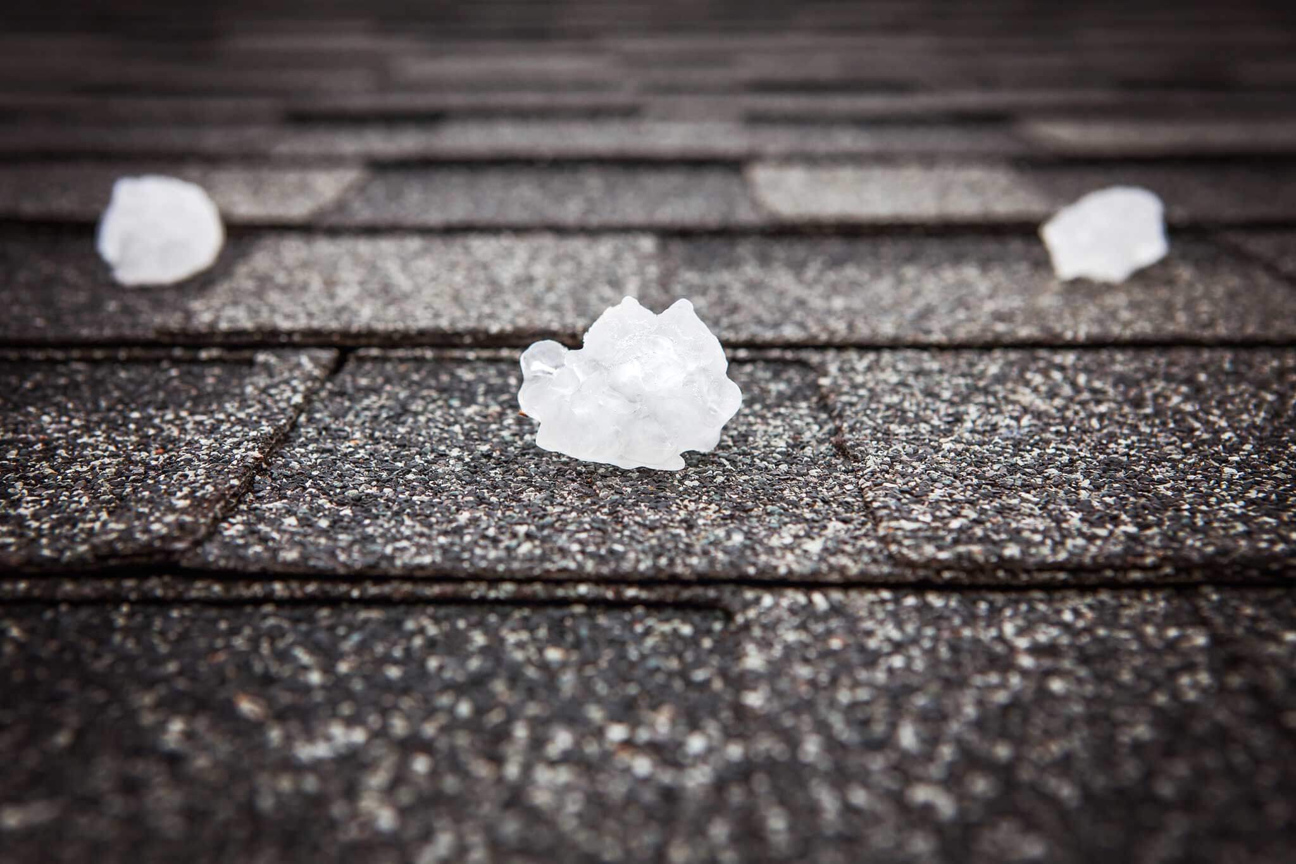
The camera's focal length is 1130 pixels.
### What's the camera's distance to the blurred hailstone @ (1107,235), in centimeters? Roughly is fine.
That's 41 cm.

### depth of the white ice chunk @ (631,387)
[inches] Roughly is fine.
The white ice chunk @ (631,387) sits about 11 in away.

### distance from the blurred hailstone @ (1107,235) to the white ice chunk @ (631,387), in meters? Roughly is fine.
That's roughly 0.22 m.

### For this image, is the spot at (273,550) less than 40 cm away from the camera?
yes

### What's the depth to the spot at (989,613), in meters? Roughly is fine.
Around 0.24 m.

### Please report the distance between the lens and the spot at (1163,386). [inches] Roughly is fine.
The spot at (1163,386) sits about 13 in away.

